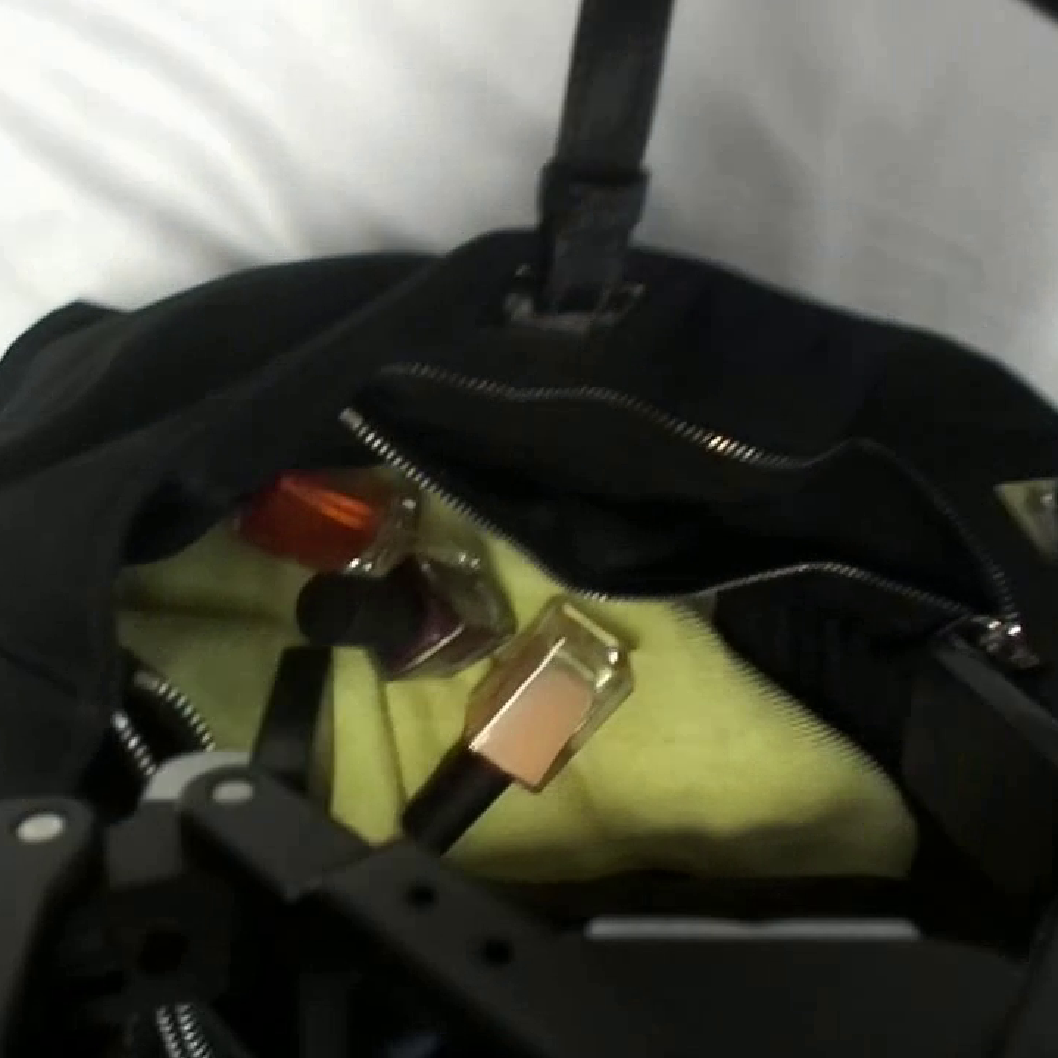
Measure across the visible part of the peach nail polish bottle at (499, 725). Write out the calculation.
Actual size: about 3.1 cm
Opposite edges: (470, 699), (555, 775)
Size in pixels = sqrt((555 - 470)^2 + (775 - 699)^2) = 114 px
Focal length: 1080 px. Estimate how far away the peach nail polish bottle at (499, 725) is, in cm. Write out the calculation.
Depth = focal length * actual size / size in pixels = 1080 * 3.1 / 114 = 29.4 cm
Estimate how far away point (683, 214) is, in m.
0.28
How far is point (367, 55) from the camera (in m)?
0.28
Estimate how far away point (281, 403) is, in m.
0.18
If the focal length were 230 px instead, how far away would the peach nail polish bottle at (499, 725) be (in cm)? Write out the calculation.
Depth = focal length * actual size / size in pixels = 230 * 3.1 / 114 = 6.3 cm
